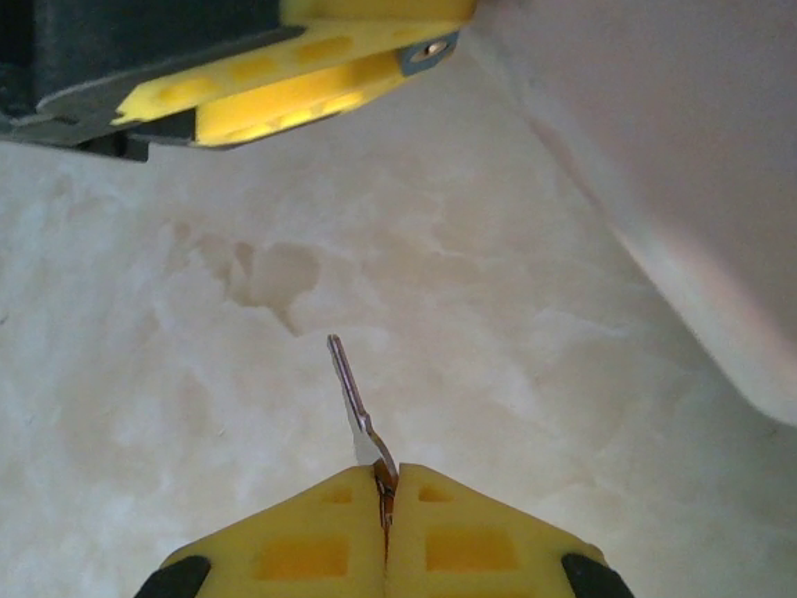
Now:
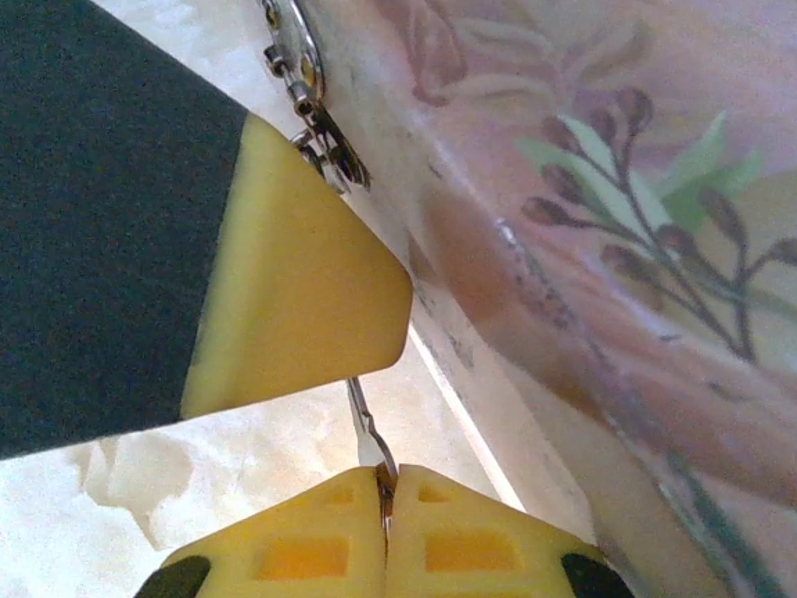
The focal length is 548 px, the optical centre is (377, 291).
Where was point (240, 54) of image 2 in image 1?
out of view
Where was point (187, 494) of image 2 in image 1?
[318, 288]
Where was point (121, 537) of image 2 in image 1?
[265, 329]
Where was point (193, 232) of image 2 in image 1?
out of view
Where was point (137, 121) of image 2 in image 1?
out of view
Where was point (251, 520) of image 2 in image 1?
on the gripper
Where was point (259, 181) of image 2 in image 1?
out of view
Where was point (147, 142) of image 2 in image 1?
out of view
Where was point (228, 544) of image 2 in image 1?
on the gripper
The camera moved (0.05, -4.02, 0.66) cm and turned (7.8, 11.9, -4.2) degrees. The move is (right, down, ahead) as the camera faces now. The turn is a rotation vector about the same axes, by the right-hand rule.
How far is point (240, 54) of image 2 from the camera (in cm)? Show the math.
In image 1: out of view, so can't triangulate
Estimated depth ≈ 24.1 cm
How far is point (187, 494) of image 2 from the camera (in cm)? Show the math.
In image 1: (318, 288)
Lens distortion: small
Without the rotation = (318, 288) rotated by (-7.8, -11.9, 4.2) degrees = (195, 356)
Disparity in y = 356 - 494 = -138 px
Pixels from centre = 356 - 291 = 65 px
Depth = (focal length * move down - pixels from centre * move ahead) / disparity = (548 * (-4.02) - 65 * 0.66) / (-138) = (-2202.96 - 42.9) / (-138) = -2245.86 / (-138) = 16.3 cm
